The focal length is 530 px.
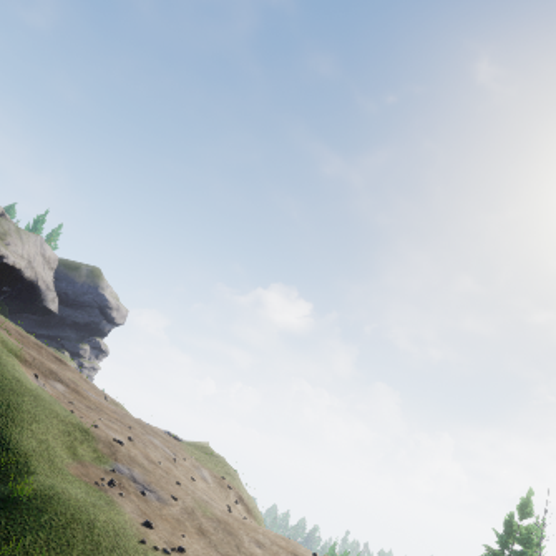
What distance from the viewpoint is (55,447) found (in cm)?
1729

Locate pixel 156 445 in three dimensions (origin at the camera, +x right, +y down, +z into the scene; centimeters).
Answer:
(-557, 808, 2510)

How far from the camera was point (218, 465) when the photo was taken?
28.5m

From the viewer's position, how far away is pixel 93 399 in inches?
1110

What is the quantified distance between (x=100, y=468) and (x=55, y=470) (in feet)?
7.06

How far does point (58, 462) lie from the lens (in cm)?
1627

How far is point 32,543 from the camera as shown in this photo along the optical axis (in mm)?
11591

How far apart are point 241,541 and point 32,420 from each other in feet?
25.7

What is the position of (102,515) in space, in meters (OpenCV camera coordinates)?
(-4.44, 6.17, 13.55)

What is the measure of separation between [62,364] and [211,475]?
42.2ft

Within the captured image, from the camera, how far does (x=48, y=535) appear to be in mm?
12016

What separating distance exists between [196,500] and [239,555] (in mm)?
3580

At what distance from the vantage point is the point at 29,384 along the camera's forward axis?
21.2 meters

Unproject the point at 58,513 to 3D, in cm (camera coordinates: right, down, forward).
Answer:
(-518, 576, 1287)

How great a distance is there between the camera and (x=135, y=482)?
1766cm

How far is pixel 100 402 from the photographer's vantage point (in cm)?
2833

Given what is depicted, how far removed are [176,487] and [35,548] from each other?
827 cm

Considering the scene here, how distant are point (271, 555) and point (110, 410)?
13526 mm
